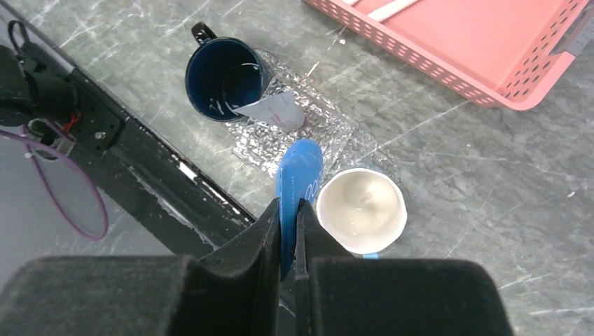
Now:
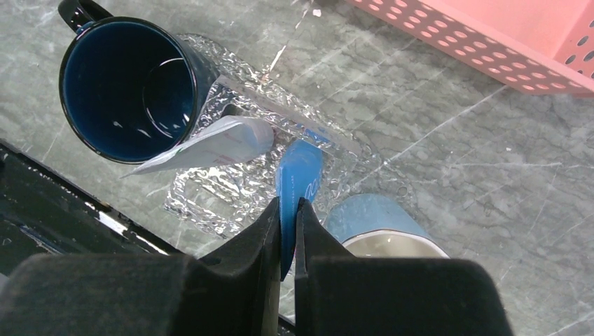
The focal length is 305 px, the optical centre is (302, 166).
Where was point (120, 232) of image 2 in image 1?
[192, 177]
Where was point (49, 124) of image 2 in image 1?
[158, 99]
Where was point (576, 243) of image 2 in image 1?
[516, 220]
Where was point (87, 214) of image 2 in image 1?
[172, 163]
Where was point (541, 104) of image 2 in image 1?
[494, 115]
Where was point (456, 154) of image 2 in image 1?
[430, 145]
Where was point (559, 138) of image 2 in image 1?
[505, 141]
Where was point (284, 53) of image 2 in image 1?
[317, 66]
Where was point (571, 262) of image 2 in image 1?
[512, 235]
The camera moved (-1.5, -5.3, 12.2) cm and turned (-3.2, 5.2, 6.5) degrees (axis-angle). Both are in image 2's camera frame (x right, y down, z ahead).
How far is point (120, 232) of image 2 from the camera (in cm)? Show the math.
Same point in image 1: (192, 177)
Lens distortion: small
With the camera's turn undone = (192, 177) rotated by (3.2, -5.2, -6.5) degrees = (161, 175)
Shift in y = 175 - 232 = -57 px
Pixels from centre = 175 - 166 = 9 px
Depth = (focal length * move down - pixels from centre * move ahead) / shift = (305 * (-5.3) - 9 * 12.2) / (-57) = (-1616.5 - 109.8) / (-57) = -1726.3 / (-57) = 30.3 cm
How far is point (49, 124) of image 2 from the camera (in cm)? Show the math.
Same point in image 1: (158, 99)
Lens distortion: small
With the camera's turn undone = (158, 99) rotated by (3.2, -5.2, -6.5) degrees = (112, 97)
Shift in x = 112 - 49 = 63 px
Pixels from centre = 112 - 302 = -190 px
Depth = (focal length * move right - pixels from centre * move ahead) / shift = (305 * (-1.5) - (-190) * 12.2) / 63 = (-457.5 - (-2318)) / 63 = 1860.5 / 63 = 29.5 cm
